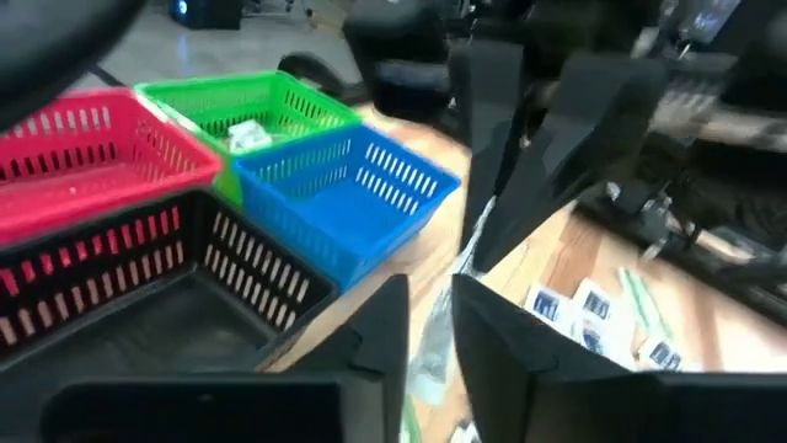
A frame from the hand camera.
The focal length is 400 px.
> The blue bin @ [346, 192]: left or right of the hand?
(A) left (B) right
(A) left
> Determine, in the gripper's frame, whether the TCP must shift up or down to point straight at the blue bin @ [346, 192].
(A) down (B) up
(A) down
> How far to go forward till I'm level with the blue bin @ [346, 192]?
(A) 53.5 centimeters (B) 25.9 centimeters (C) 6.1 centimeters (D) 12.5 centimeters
(B) 25.9 centimeters
